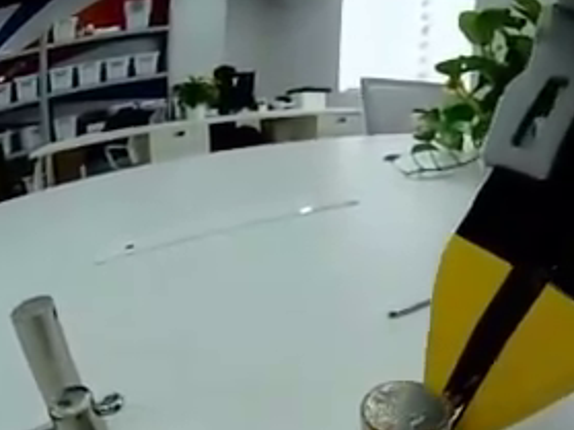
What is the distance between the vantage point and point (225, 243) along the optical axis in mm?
391

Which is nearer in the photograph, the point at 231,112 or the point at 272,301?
the point at 272,301

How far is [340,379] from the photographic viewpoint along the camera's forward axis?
0.629ft

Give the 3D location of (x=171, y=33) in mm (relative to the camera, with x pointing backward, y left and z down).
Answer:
(-5011, 1521, -2282)

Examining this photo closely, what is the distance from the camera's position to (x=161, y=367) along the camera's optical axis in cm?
21.3

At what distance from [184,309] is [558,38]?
0.250 m

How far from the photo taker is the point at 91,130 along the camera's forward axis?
4.496m

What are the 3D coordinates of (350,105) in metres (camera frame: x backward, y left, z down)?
(-4.166, -0.581, -1.080)

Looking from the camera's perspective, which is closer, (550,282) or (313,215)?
(550,282)

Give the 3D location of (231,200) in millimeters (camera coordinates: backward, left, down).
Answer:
(-546, 70, -19)

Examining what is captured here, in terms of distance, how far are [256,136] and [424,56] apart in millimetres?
1740

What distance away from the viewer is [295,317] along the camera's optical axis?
0.253 meters

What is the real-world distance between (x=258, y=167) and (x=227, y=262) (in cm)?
44.3

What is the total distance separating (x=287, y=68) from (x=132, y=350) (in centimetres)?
568.0

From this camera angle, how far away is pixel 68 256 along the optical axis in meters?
0.405

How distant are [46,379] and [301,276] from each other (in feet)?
0.645

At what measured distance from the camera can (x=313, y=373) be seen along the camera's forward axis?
0.198m

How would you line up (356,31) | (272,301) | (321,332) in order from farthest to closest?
1. (356,31)
2. (272,301)
3. (321,332)

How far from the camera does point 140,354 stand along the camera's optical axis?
0.226 metres

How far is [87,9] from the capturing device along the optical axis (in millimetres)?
4565

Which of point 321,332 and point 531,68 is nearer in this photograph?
point 531,68

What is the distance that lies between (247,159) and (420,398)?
2.696 feet

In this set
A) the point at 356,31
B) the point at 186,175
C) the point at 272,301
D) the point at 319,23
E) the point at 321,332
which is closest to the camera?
the point at 321,332
